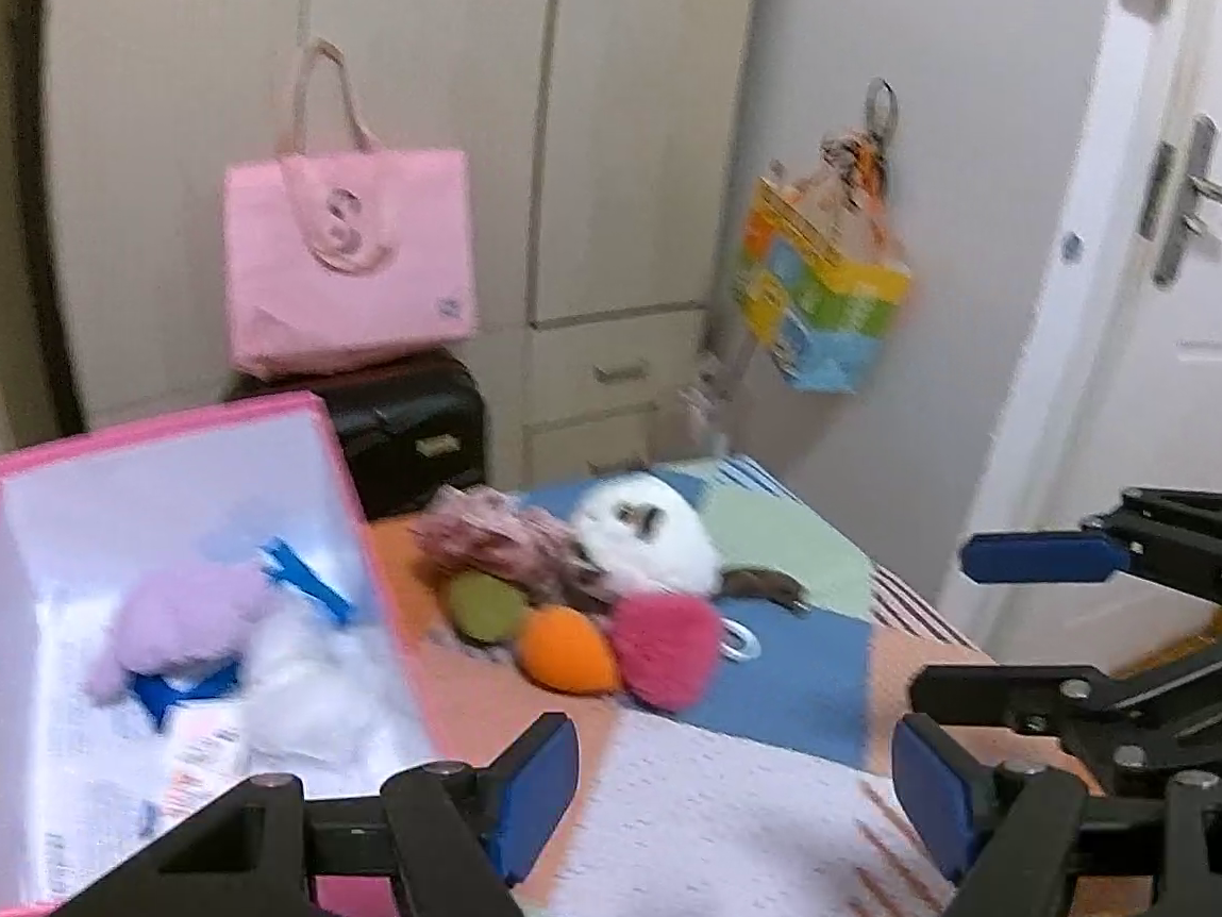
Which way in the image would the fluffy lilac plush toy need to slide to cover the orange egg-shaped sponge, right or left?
Right.
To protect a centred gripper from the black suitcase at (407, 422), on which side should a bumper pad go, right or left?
Left.
